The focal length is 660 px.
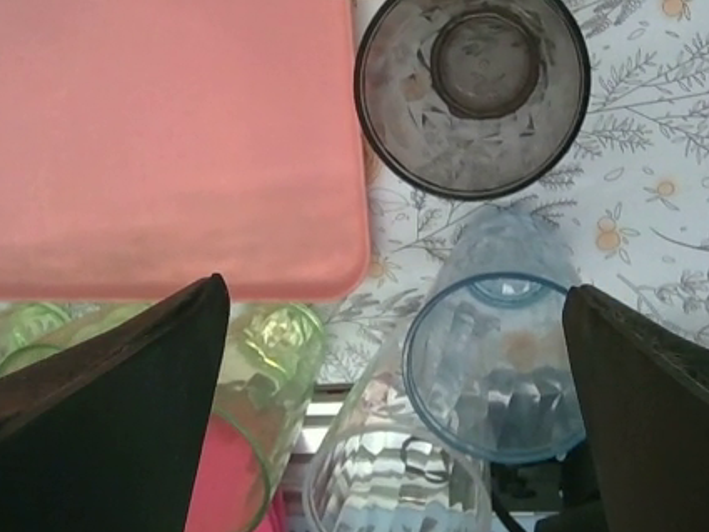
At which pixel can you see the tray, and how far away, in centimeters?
[82,64], 40.1 centimeters

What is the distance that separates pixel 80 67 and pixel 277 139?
0.130 m

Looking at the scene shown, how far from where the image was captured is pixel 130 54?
1.285ft

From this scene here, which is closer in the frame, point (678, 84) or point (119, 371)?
point (119, 371)

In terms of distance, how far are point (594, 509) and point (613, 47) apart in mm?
235

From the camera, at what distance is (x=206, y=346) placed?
0.137 m

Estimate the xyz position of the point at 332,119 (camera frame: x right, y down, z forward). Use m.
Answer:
(-0.012, -0.085, 0.377)

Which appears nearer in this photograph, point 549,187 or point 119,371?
point 119,371

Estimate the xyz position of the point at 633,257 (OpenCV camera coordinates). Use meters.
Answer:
(0.161, -0.005, 0.368)

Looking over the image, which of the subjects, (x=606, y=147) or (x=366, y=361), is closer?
(x=606, y=147)

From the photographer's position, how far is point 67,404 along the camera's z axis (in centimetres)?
8.4

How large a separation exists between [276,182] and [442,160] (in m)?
0.181

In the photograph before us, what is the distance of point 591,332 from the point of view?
0.127m

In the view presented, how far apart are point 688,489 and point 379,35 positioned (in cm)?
18.2

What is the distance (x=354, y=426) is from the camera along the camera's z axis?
1.071 feet

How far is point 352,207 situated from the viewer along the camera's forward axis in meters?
0.393

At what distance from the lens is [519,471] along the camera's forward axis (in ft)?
1.400

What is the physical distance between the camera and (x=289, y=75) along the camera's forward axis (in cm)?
37.4

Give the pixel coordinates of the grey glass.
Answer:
(472, 80)
